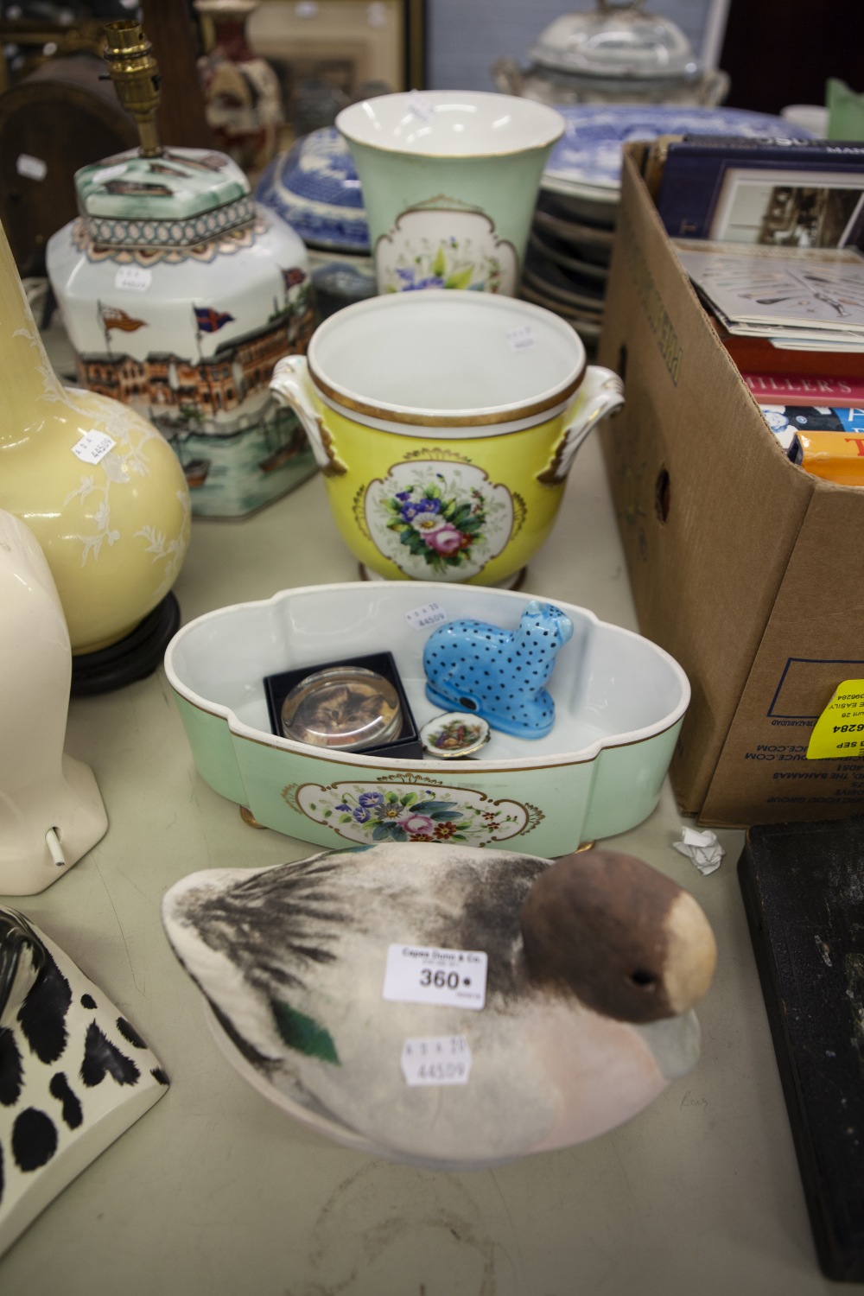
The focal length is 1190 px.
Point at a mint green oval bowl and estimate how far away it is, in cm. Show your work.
Position in the image: (390, 790)
Endpoints: (176, 697), (674, 748)
Size in the image = √((674 - 176)² + (748 - 697)²) = 501 px
Physical size ≈ 32.2 cm
Depth = focal length · physical size / size in the image = 1190 · 32.2 / 501 = 76.5 cm
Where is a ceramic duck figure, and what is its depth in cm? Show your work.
Position in the image: (527, 1031)
Endpoints: (181, 961), (690, 1011)
Size in the image = √((690 - 181)² + (1011 - 961)²) = 511 px
Physical size ≈ 25.8 cm
Depth = focal length · physical size / size in the image = 1190 · 25.8 / 511 = 60.1 cm
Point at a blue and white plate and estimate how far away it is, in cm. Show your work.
Position in the image: (638, 122)
Endpoints: (549, 158), (803, 127)
Size in the image = √((803 - 549)² + (158 - 127)²) = 256 px
Physical size ≈ 24.8 cm
Depth = focal length · physical size / size in the image = 1190 · 24.8 / 256 = 115.3 cm
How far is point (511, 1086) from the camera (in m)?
0.59
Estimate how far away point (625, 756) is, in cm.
72.3
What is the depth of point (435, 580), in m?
0.88
